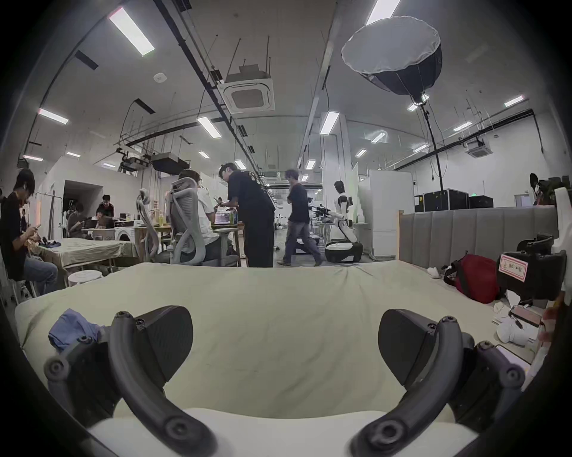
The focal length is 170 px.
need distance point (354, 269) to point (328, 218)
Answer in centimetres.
270 cm
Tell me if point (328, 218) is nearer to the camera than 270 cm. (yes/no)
no
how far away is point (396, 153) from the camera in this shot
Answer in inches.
246 in
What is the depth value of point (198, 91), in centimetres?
343 cm
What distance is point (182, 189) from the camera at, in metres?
1.12 m
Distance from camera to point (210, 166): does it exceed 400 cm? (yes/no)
yes
